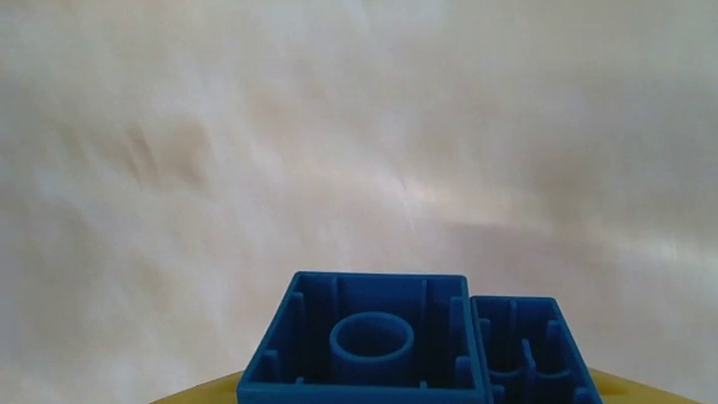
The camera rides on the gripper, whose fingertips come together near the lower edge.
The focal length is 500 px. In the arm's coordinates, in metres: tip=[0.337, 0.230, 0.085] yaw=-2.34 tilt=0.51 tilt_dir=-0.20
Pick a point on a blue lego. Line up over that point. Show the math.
Blue lego: at (365, 392)
Where the gripper would land: (405, 391)
Error right in the image ≈ 0.004 m
Error up in the image ≈ 0.013 m
Image right, in the arm's axes = (cos(yaw), sin(yaw)) = (cos(-2.34), sin(-2.34)) = (-0.696, -0.718)
Image up, in the arm's axes = (-sin(yaw), cos(yaw)) = (0.718, -0.696)
Move = error right × image right + error up × image up = 0.004 × (-0.696, -0.718) + 0.013 × (0.718, -0.696) = (0.007, -0.012) m
New position = tip + move = (0.337, 0.230) + (0.007, -0.012) = (0.344, 0.218) m
Distance to move = √(0.007² + (-0.012)²) = 0.014 m
Already lined up (within 0.02 m)? 0.014 < 0.02, so yes
